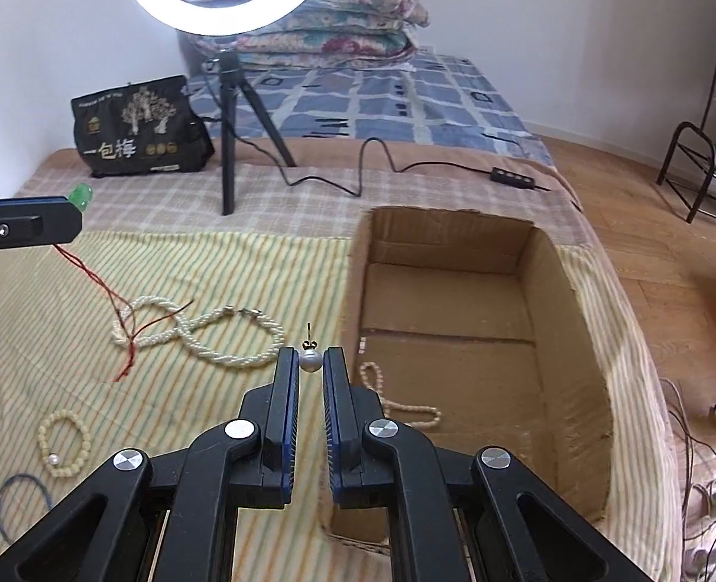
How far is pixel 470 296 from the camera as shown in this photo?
32.0 centimetres

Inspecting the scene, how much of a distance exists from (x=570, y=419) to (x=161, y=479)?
10.04 inches

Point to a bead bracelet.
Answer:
(67, 445)

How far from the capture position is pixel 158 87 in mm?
396

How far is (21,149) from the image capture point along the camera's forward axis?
43.6cm

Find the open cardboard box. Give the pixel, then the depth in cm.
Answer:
(572, 321), 24.4 cm

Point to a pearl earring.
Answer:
(310, 359)

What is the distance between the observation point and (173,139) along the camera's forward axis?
44.4cm

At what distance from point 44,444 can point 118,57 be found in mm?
920

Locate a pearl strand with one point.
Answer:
[401,404]

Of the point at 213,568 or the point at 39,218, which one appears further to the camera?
the point at 39,218

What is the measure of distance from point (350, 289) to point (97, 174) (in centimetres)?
52.5

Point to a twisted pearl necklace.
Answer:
[211, 339]

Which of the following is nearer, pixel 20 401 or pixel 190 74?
pixel 20 401

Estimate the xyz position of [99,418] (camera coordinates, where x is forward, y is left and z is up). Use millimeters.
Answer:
(222, 199, -107)

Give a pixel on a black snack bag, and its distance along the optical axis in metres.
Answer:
(141,129), 0.433 metres

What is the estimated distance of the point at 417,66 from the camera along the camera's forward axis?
1.064 meters

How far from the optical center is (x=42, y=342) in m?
0.259

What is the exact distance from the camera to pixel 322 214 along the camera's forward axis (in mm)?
412

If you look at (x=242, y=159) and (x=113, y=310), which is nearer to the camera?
(x=113, y=310)

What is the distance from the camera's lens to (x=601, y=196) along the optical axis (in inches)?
44.85

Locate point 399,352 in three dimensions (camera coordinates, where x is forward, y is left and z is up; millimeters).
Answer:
(281, -33, -48)

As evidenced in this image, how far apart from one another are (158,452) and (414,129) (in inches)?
25.37
